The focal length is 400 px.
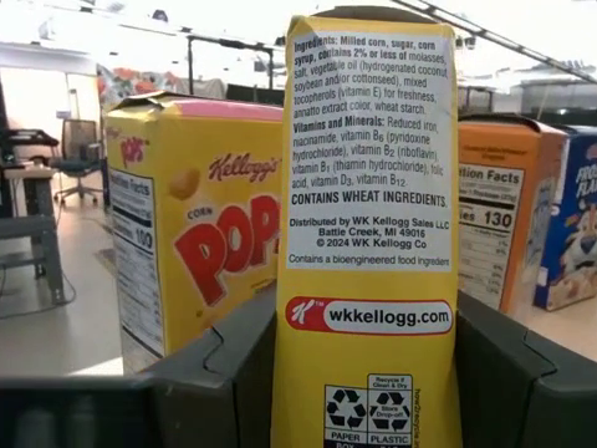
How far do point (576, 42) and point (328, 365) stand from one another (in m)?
5.77

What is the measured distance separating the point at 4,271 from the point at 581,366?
3794 mm

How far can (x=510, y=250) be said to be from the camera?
0.521 feet

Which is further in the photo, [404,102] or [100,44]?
[100,44]

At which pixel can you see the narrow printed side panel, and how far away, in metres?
[370, 311], 0.075 metres

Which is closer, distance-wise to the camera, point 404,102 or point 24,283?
point 404,102

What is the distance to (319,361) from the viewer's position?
0.08m

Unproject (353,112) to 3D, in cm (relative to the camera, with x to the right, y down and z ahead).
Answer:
(1.1, -2.2, 7.9)

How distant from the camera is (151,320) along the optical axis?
0.483ft

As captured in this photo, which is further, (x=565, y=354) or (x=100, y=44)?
(x=100, y=44)

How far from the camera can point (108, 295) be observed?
2.86 m

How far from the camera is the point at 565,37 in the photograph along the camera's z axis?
4.40 meters

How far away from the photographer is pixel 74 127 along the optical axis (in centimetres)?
503.2

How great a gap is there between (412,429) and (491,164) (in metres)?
0.12

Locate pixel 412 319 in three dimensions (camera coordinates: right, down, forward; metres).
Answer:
(0.022, 0.018, 0.075)

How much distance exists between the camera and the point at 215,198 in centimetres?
14.7

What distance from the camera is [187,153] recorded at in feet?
0.45

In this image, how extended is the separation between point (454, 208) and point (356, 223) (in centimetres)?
2.2
